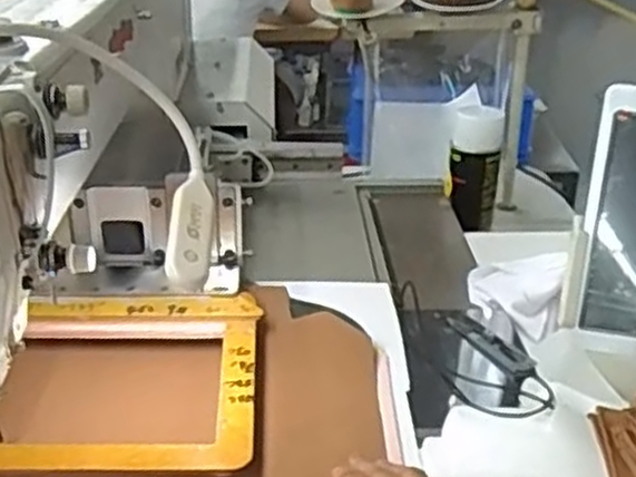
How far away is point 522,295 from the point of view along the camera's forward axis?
2.586 ft

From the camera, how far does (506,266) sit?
2.817ft

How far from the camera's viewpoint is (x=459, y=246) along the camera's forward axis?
951mm

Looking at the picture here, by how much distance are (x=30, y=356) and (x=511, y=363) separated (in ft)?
1.301

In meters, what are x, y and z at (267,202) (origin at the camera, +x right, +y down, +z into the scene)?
(-0.059, -0.042, 0.999)

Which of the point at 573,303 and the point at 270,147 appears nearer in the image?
the point at 573,303

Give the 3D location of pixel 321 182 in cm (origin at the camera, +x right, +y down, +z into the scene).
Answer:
(0.3, -6.5, 99.9)

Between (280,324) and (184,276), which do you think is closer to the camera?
(184,276)

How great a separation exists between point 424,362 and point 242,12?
5.082 feet

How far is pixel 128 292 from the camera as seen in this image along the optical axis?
0.719 metres

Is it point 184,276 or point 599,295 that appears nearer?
point 184,276

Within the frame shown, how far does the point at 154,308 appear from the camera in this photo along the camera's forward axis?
700mm

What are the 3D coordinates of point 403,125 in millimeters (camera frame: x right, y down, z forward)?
(120, -158, 1220)

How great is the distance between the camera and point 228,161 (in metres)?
0.933

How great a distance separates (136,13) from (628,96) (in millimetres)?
469

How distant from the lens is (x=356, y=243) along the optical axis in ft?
2.953

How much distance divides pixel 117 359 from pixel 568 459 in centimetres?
35.2

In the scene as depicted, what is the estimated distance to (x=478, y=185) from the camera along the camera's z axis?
108.3 cm

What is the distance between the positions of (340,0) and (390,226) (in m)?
0.332

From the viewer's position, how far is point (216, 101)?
39.87 inches

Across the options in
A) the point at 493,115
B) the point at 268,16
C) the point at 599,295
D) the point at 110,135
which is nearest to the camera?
the point at 599,295

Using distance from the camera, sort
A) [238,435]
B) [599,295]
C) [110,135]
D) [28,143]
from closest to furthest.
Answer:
[28,143]
[238,435]
[599,295]
[110,135]

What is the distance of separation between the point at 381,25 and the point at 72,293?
2.065 ft
